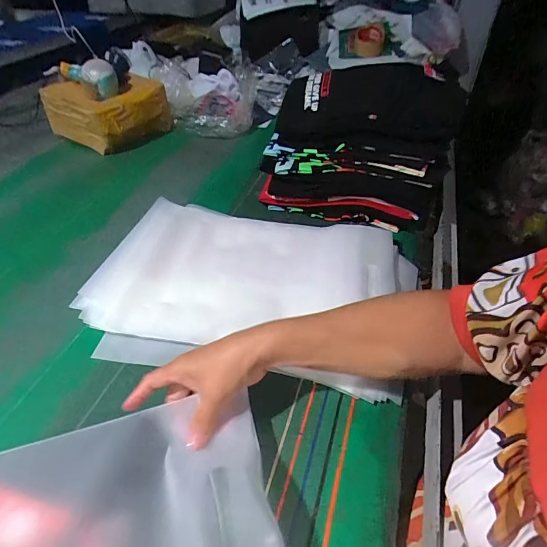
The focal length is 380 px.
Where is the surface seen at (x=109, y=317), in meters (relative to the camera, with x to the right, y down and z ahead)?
(-0.215, 0.058, 0.494)

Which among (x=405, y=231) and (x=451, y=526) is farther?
(x=405, y=231)

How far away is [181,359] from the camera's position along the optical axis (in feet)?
1.251

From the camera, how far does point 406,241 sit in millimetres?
672

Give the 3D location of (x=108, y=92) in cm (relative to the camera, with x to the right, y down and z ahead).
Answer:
(-38.0, -41.8, 87.2)

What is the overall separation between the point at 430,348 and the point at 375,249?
235 millimetres

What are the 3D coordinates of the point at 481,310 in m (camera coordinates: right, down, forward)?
(0.174, 0.031, 0.318)

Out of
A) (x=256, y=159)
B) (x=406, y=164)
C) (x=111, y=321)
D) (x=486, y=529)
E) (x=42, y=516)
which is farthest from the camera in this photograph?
(x=256, y=159)

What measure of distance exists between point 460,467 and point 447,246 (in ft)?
1.493

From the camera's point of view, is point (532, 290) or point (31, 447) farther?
point (31, 447)

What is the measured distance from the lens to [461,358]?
1.174 ft

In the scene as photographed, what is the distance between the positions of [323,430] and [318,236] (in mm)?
301

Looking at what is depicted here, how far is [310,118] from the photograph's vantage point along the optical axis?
637 millimetres

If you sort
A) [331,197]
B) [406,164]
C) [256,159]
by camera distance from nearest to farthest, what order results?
[406,164] < [331,197] < [256,159]

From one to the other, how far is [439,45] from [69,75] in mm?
1375

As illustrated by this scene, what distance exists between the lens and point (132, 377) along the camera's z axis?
0.462 m

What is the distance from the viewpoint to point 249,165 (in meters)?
1.033

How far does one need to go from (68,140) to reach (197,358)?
2.615ft

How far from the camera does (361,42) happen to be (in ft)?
4.082

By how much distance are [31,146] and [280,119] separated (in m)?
0.680

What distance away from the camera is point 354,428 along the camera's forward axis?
16.22 inches

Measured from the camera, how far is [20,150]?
0.946 meters

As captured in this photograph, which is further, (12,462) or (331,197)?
(331,197)
